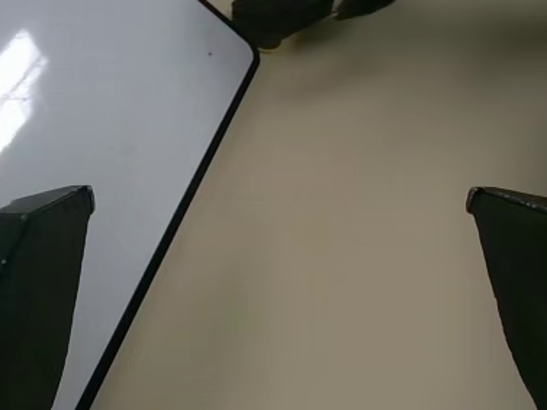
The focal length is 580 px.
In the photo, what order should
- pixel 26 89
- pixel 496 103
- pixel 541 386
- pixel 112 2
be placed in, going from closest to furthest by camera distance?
pixel 541 386 → pixel 26 89 → pixel 112 2 → pixel 496 103

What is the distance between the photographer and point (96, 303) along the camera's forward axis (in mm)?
212

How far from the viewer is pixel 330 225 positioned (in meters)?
0.26

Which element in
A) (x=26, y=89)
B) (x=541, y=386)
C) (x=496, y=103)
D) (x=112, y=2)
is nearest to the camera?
(x=541, y=386)

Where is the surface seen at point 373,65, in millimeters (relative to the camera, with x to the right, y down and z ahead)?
(57, -80, 328)

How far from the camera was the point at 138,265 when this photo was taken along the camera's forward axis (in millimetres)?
228

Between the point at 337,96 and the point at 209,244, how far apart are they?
0.382ft

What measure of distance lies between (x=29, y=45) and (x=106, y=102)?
0.129 ft

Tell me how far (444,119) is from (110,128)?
17.1 cm

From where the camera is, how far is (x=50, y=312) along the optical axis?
0.267 ft

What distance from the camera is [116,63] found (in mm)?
255

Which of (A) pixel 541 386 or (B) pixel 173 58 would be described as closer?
(A) pixel 541 386

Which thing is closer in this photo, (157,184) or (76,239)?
(76,239)

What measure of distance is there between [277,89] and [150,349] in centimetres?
16.0

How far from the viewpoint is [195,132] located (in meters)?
0.27

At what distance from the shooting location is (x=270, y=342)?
0.730ft

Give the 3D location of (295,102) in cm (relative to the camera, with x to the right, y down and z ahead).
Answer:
(1.1, -5.6, 30.7)

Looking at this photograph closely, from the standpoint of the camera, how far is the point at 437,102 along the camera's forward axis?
31.0 cm

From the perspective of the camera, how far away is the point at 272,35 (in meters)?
0.33

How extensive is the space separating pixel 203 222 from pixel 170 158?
0.106ft

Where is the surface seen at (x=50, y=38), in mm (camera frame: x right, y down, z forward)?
(-97, -72, 237)

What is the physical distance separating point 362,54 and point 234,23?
3.04 inches
